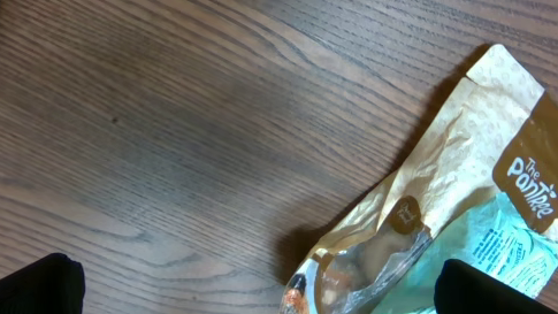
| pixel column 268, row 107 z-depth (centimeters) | 23.1 |
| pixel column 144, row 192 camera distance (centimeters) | 24.3 |
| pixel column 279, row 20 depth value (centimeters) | 21.5 |
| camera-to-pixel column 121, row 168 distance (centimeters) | 23.6 |
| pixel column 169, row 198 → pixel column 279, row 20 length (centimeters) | 13.3 |
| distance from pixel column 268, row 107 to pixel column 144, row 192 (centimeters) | 9.9 |
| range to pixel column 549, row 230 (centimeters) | 24.6 |
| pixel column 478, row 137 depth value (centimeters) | 21.5 |
